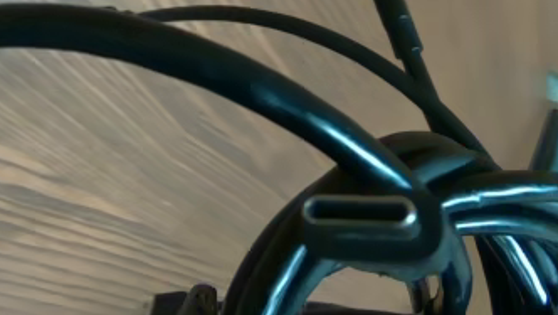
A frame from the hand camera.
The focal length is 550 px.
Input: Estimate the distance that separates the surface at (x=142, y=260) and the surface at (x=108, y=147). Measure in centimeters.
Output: Around 10.8 cm, point to point.
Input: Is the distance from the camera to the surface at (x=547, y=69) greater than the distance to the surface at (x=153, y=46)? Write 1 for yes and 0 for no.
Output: 1
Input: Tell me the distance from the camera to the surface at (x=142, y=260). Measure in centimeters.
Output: Looks like 41.5 cm.
